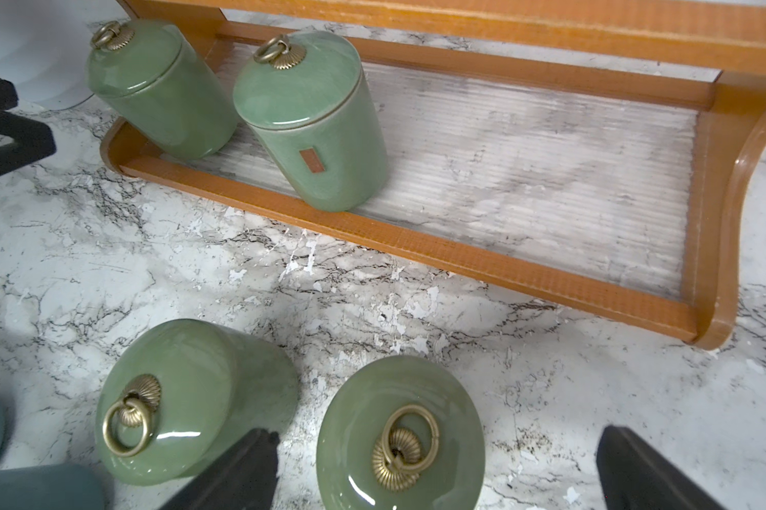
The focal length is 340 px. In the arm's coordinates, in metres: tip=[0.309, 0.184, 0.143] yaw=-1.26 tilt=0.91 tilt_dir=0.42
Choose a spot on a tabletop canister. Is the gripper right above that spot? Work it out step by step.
Tabletop canister: pixel (401, 481)
Where the gripper would land: (445, 444)
Gap right in the picture ≈ -0.018 m
Gap up in the picture ≈ -0.012 m
Picture right, in the arm's axes = (cos(yaw), sin(yaw)) = (cos(-1.26), sin(-1.26)) = (0.306, -0.952)
Picture up, in the arm's axes = (-sin(yaw), cos(yaw)) = (0.952, 0.306)
Move = gap right × picture right + gap up × picture up = -0.018 × (0.306, -0.952) + (-0.012) × (0.952, 0.306) = (-0.017, 0.013) m
New position = tip + move = (0.309, 0.184) + (-0.017, 0.013) = (0.292, 0.197) m
Distance to move = √((-0.017)² + 0.013²) = 0.021 m
Lined up (within 0.02 m)? 0.021 ≥ 0.02, so no
